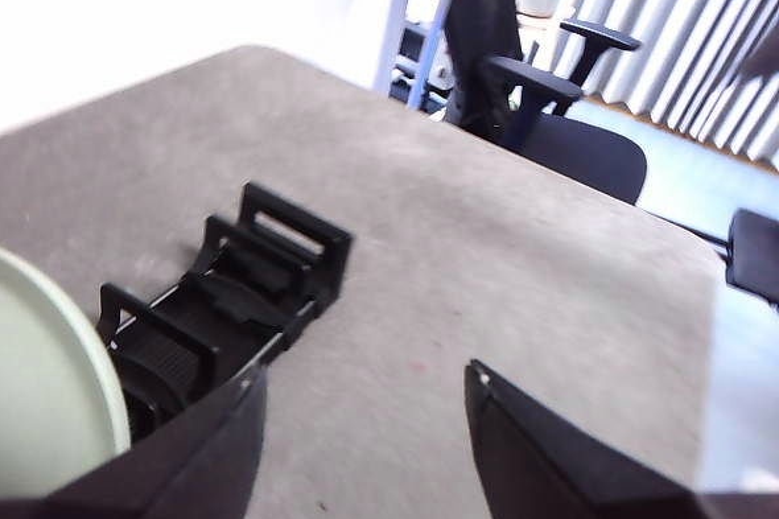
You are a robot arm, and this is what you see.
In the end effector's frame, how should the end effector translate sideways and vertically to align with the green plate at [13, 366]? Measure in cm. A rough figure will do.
Left 18 cm / down 9 cm.

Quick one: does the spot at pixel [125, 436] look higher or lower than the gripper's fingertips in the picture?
Lower.

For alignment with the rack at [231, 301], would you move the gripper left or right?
Left.

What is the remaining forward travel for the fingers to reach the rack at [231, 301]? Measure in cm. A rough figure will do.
Approximately 36 cm.

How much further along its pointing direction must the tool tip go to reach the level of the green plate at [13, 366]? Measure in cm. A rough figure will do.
Approximately 16 cm.

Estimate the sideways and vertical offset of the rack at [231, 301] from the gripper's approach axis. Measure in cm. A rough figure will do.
Left 12 cm / down 15 cm.

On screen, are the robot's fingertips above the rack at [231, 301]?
No.

